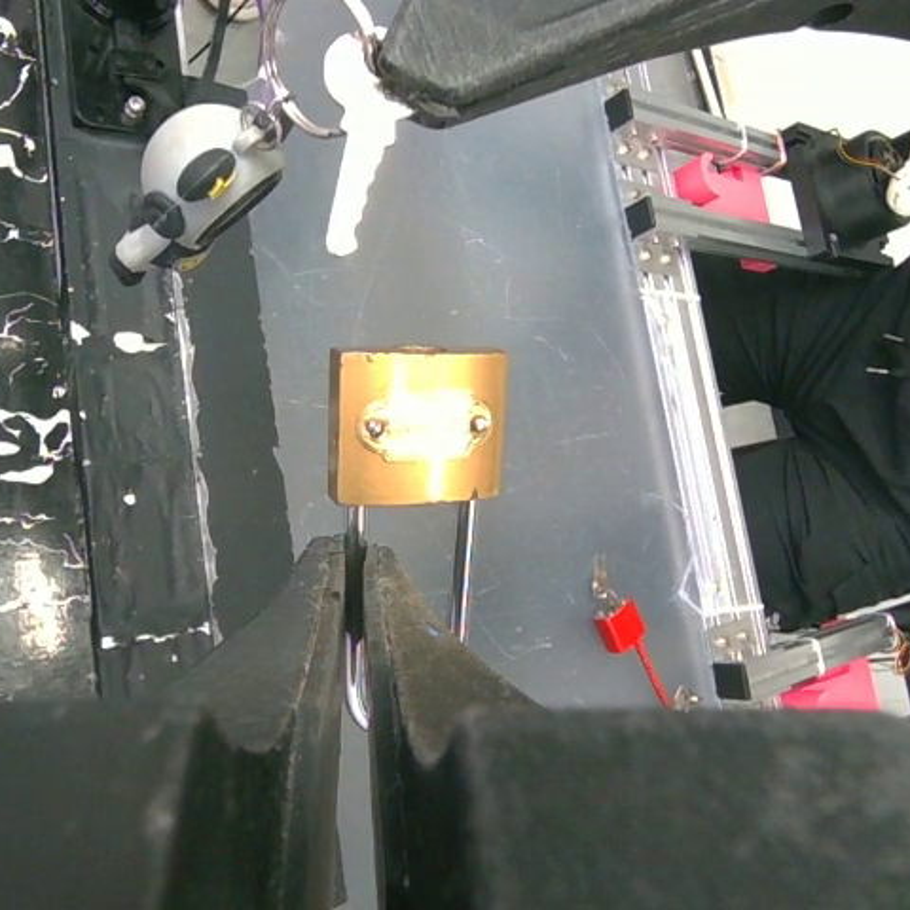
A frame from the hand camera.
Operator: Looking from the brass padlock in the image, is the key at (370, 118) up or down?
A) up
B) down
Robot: A
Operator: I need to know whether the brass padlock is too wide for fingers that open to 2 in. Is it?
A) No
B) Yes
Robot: A
